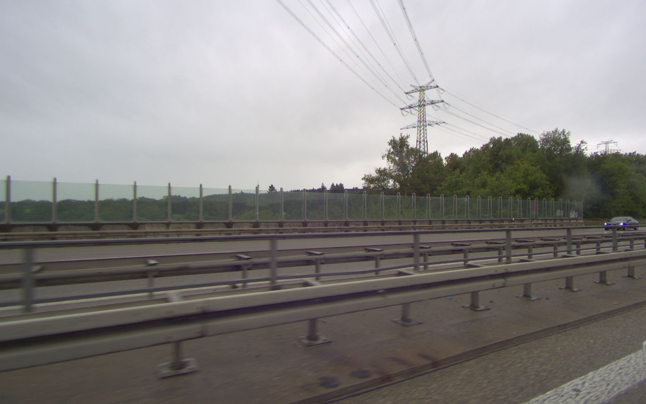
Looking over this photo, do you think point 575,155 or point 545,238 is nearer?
point 545,238

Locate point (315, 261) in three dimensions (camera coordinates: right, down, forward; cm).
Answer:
(-13, 101, 613)

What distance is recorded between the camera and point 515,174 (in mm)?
52658

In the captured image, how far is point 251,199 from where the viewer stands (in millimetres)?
25531

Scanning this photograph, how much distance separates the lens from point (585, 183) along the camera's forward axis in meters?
52.4

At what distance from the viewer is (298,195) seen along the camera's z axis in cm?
2756

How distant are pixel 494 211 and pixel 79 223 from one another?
44.2 m

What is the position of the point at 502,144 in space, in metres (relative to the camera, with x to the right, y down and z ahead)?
(32.26, -9.85, 62.26)

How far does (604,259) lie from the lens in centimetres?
644

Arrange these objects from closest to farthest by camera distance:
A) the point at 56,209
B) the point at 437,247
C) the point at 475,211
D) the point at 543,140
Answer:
the point at 437,247 → the point at 56,209 → the point at 475,211 → the point at 543,140

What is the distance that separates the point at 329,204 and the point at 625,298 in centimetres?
2400

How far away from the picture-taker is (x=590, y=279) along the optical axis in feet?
22.4

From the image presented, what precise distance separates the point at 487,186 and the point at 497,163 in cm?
1594

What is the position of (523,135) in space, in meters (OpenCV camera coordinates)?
(43.27, -13.82, 74.94)

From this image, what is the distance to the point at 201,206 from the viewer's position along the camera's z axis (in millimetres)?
23911

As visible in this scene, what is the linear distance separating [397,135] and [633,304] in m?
60.5

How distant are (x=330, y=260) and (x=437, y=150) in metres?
69.0

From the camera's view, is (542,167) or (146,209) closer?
(146,209)

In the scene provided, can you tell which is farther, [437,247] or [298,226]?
[298,226]

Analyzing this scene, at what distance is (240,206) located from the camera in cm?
2517

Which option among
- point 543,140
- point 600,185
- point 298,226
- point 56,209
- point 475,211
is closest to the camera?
point 56,209

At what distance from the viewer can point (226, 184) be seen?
24854 millimetres

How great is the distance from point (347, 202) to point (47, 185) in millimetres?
20545
